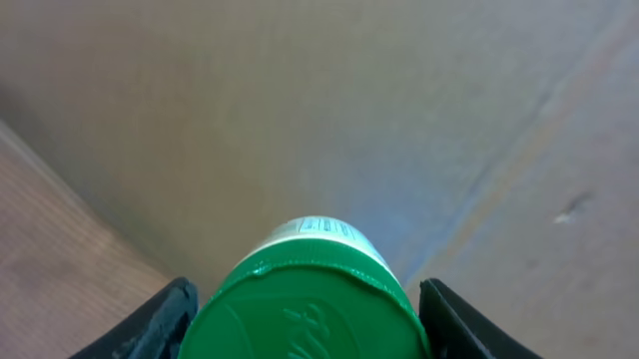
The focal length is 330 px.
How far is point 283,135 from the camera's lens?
22.8 cm

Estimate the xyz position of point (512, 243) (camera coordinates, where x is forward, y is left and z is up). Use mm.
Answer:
(183, -112, -37)

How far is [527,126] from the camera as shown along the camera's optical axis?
16.4 centimetres

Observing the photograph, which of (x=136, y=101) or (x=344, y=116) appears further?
(x=136, y=101)

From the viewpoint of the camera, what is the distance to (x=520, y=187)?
173 mm

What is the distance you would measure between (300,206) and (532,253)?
0.147m

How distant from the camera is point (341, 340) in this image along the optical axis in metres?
0.068

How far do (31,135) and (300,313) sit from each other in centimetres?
45.8

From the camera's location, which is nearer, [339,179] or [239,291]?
[239,291]

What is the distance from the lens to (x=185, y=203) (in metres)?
0.290

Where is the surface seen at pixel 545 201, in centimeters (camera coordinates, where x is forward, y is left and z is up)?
(17.0, -12.1, -1.3)

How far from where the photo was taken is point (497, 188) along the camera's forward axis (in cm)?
17.8

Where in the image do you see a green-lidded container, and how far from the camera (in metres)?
(304,293), 0.068 metres

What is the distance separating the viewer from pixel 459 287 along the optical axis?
203mm

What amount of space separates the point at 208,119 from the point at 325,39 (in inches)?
4.47

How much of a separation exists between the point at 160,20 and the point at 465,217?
0.261 meters

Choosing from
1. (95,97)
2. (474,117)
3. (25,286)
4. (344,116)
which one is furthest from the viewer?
(95,97)

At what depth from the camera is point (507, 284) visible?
190mm
